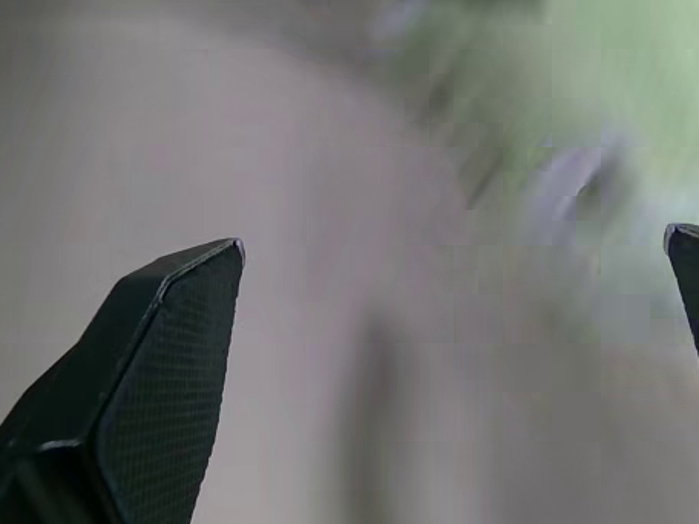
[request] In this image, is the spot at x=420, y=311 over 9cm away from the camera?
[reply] yes
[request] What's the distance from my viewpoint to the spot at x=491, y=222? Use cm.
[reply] 18.9cm
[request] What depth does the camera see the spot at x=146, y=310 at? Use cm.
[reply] 7.1cm
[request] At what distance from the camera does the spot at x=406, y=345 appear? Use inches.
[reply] 6.3in
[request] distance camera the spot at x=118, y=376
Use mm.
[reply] 64mm
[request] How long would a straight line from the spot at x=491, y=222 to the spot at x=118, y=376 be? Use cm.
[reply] 14.5cm
